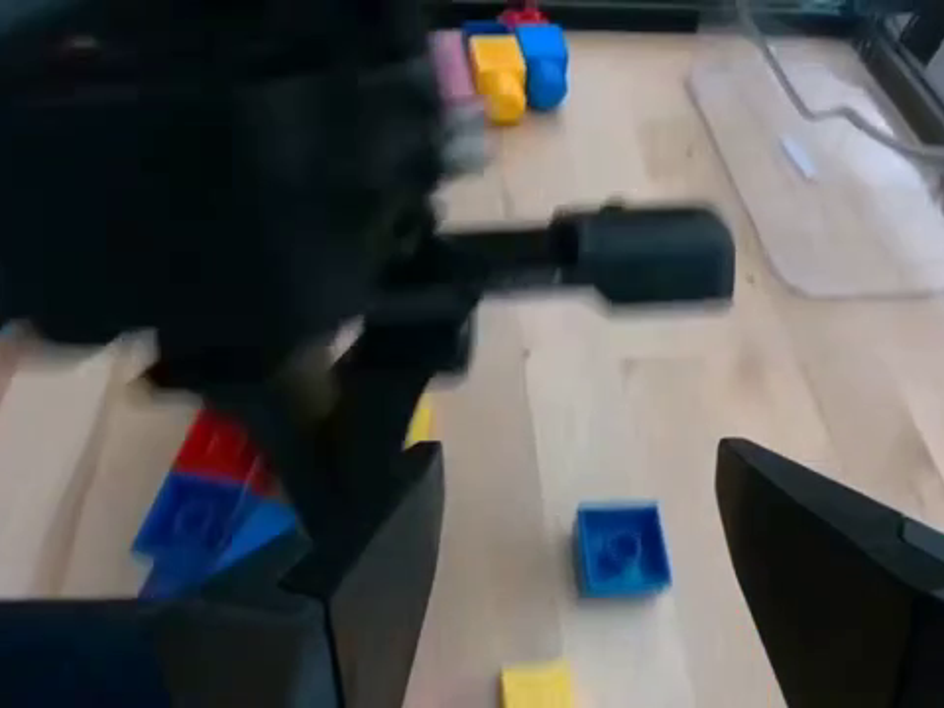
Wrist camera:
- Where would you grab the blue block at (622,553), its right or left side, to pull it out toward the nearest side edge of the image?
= right
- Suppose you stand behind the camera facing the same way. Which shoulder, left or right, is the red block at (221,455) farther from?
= right
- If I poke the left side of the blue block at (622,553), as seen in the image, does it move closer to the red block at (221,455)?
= no
